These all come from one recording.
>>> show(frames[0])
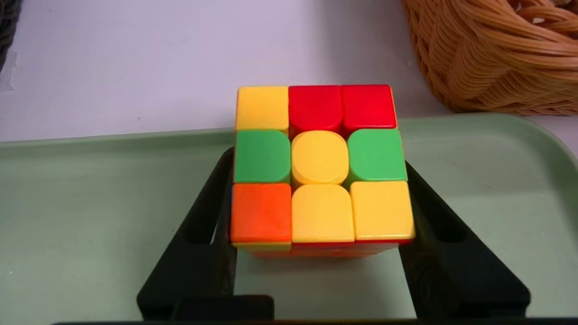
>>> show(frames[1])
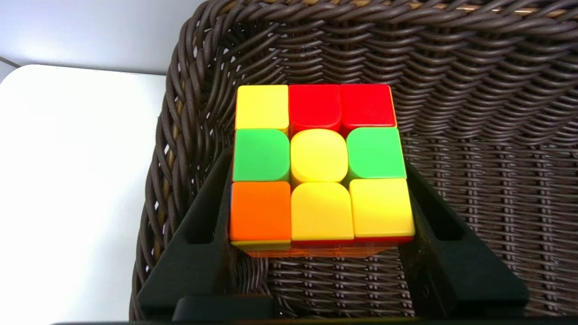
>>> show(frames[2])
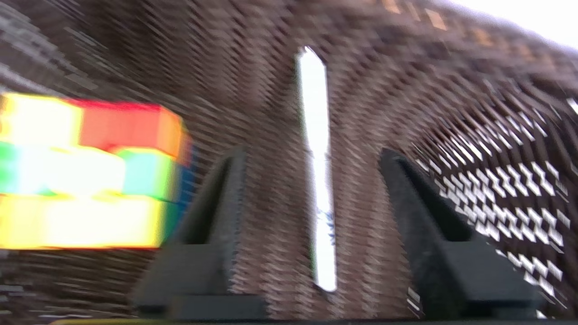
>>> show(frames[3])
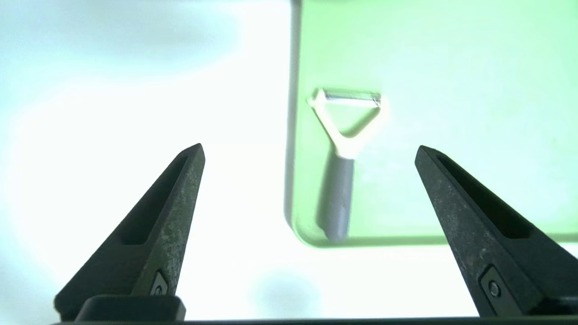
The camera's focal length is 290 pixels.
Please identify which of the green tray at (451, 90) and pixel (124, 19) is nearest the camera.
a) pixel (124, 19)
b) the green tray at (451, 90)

a) pixel (124, 19)

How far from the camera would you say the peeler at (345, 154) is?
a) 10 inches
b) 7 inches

a) 10 inches

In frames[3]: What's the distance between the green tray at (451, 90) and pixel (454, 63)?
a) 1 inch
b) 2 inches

a) 1 inch

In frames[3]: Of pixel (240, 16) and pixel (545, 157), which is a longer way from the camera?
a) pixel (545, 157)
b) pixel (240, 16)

a) pixel (545, 157)

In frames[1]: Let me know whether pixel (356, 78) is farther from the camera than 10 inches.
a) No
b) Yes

a) No

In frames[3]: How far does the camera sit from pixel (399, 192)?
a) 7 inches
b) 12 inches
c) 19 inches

b) 12 inches

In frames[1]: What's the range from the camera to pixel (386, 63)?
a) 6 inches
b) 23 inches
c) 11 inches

a) 6 inches

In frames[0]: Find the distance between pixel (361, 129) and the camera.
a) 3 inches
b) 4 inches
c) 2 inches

b) 4 inches

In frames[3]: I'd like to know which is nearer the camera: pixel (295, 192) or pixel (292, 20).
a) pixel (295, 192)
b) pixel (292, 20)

b) pixel (292, 20)

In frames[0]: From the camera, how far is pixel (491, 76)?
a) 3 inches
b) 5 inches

b) 5 inches

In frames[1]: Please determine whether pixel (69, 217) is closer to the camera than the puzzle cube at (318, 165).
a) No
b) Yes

a) No

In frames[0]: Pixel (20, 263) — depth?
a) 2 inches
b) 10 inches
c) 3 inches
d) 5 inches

d) 5 inches

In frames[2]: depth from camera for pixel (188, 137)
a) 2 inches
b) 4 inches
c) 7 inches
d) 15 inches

c) 7 inches

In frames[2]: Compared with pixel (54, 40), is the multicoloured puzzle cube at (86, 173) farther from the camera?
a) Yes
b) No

b) No

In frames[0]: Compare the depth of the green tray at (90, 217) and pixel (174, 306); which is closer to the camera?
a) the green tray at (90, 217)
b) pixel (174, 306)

b) pixel (174, 306)

